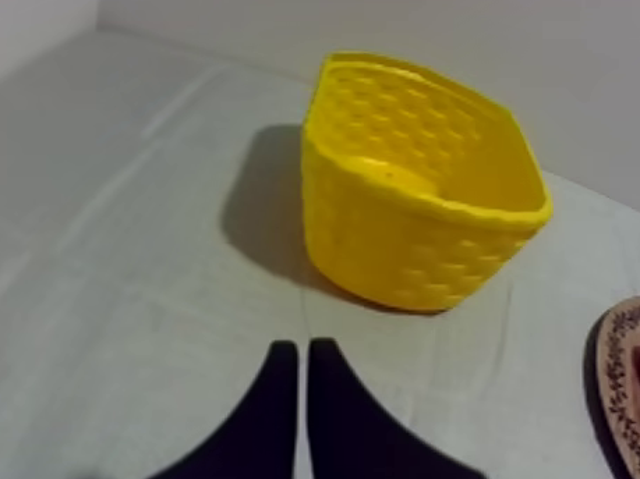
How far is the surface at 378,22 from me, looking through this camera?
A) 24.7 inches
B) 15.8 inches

A

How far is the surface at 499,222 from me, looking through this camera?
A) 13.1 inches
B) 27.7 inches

A

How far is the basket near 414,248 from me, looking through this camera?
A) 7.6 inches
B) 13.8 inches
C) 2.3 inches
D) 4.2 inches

B

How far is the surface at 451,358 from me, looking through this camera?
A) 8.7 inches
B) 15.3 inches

B

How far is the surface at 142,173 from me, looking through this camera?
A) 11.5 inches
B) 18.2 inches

B

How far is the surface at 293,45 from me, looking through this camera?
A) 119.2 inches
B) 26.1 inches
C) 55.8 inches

B

